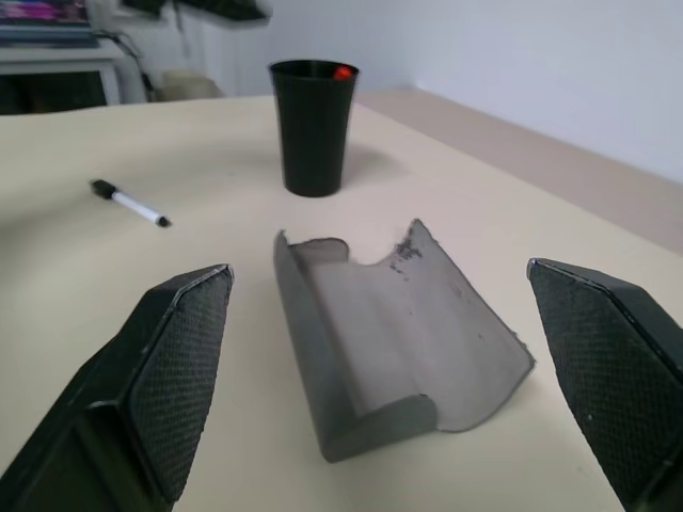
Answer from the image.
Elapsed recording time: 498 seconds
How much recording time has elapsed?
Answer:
498 seconds
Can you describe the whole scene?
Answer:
A gripper with two dark, textured fingers is held over a pale tabletop, with a grey, open-sided tray-like piece with ragged edges between them. Farther back are a black cup with something red inside and a black-and-white pen, with a pale wall and some blurry equipment behind.
Out of the point at 345,205 and the point at 385,372, which is closer in?
Answer:
The point at 385,372.
Camera distance of the spot near 394,342? I need it in centimeters. Roughly is fine.
Answer:
About 26 centimeters.
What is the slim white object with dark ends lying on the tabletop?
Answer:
It looks like a marker pen.
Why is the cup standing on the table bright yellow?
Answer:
The cup isn't yellow; it is black.
